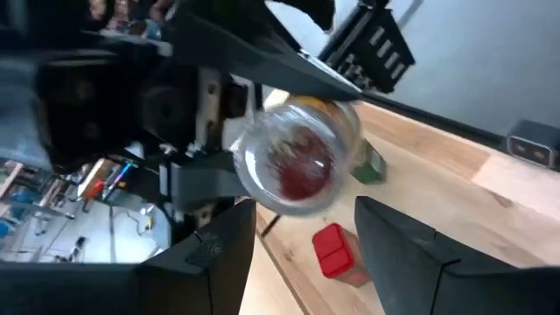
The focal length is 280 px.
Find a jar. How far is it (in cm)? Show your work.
Position in the image: (293, 157)
Endpoints: (265, 206), (327, 100)
Apparent size = √((327 − 265)² + (206 − 100)²) = 123 px
True size ≈ 4.5 cm
Distance = focal length × true size ÷ apparent size = 280 × 4.5 ÷ 123 = 10.2 cm
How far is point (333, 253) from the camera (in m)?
0.371
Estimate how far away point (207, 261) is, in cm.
6.0
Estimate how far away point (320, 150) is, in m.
0.099
